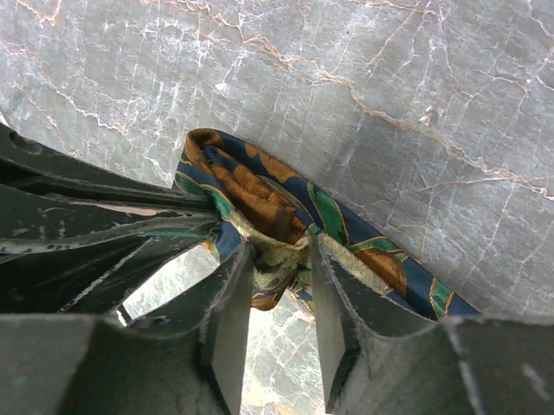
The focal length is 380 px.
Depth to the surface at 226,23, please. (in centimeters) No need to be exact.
19 cm

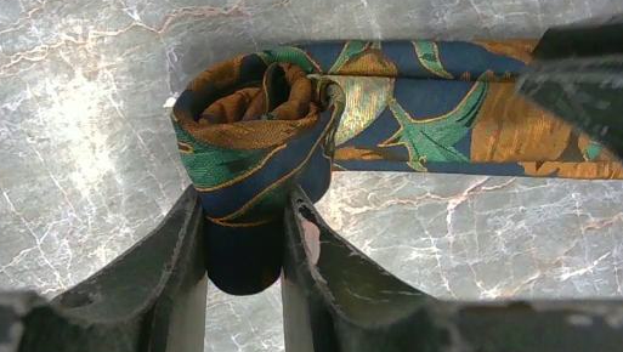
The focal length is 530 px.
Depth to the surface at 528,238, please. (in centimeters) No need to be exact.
24 cm

